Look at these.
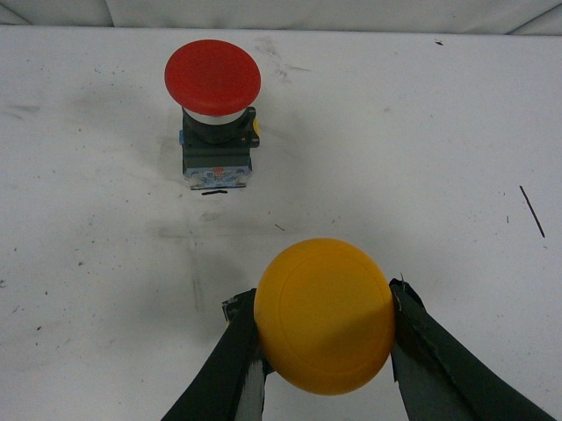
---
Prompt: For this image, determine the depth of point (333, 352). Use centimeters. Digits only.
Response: 8.3

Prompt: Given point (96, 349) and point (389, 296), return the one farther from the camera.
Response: point (96, 349)

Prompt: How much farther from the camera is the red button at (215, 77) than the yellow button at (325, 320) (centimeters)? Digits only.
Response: 5.9

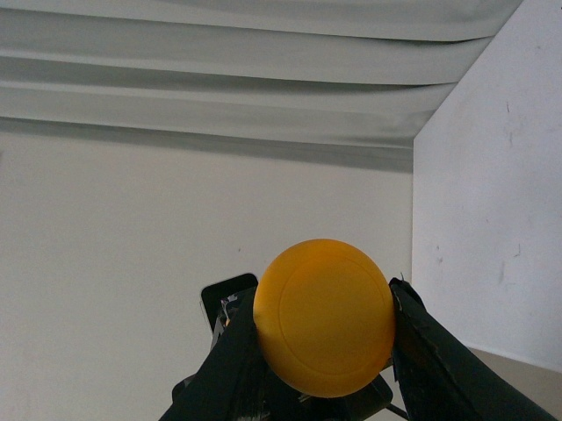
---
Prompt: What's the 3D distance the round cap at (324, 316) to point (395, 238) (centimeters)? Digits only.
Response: 82.1

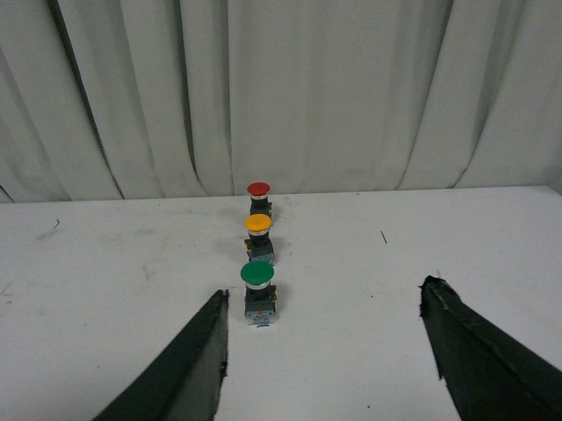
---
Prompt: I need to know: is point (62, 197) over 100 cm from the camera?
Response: no

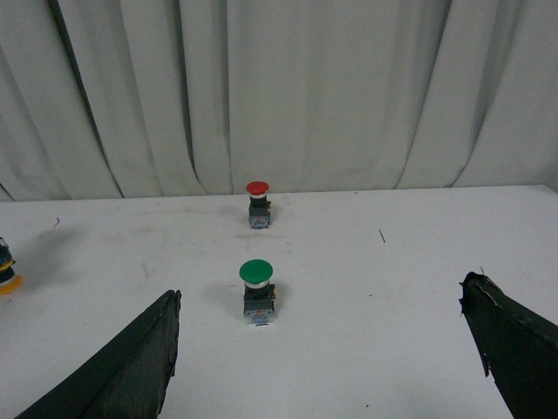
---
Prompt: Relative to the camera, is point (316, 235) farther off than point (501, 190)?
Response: no

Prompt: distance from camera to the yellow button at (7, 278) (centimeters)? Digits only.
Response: 46.3

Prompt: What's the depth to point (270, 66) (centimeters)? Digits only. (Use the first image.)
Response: 24.8

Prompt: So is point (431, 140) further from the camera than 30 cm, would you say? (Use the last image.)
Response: yes

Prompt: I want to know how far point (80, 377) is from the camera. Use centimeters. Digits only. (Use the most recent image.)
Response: 6.7

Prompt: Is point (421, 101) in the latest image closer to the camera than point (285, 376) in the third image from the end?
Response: no

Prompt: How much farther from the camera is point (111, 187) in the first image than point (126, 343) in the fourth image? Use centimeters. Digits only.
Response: 12.0

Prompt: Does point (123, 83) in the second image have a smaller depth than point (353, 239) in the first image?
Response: no

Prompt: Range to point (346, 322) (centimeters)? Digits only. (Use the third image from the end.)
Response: 8.4

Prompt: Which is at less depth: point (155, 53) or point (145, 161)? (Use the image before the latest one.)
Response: point (155, 53)

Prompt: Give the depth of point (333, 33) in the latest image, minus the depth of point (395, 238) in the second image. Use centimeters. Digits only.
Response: -32.9

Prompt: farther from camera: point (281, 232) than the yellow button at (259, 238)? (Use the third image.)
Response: yes

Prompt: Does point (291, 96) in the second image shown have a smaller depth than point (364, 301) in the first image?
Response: no

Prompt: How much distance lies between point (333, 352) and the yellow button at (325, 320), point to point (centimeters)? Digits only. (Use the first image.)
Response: 0.7

